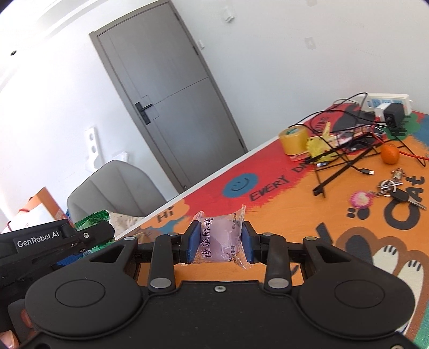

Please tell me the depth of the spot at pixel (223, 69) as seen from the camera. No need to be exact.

approximately 152 cm

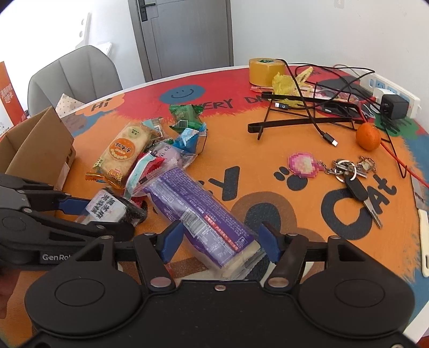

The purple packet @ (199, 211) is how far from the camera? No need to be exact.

approximately 16 cm

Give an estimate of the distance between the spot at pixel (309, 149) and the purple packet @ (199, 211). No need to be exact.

approximately 18 cm

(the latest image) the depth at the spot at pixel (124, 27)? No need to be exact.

approximately 124 cm

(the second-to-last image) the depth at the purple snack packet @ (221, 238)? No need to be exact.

approximately 13 cm

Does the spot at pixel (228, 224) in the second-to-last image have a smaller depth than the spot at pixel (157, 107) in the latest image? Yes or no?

yes

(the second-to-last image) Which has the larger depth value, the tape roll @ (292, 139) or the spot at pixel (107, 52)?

the spot at pixel (107, 52)

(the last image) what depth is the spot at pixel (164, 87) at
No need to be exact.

approximately 43 cm

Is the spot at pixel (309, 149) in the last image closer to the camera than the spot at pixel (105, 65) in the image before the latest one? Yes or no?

yes

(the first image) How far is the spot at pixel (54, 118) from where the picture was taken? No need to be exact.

approximately 141 cm

